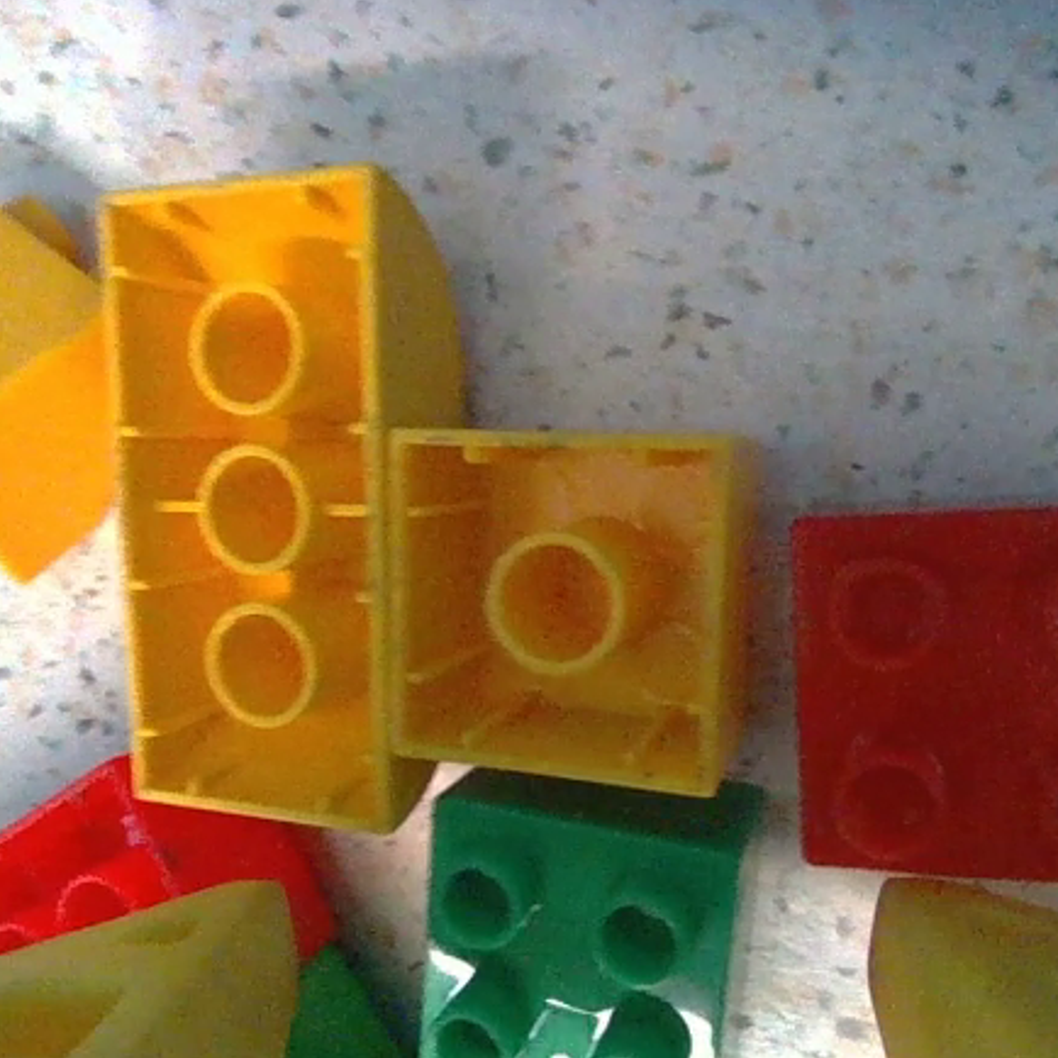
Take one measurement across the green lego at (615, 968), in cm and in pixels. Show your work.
Actual size: about 3.1 cm
Endpoints: (430, 958), (725, 975)
Size in the image = sqrt((725 - 430)^2 + (975 - 958)^2) = 295 px
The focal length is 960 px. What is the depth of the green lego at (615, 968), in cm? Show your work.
Depth = focal length * actual size / size in the image = 960 * 3.1 / 295 = 10.1 cm
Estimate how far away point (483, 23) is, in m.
0.104
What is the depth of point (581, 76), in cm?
10.1
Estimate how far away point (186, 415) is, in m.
0.102
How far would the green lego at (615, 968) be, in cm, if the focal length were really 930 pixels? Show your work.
Depth = focal length * actual size / size in the image = 930 * 3.1 / 295 = 9.8 cm
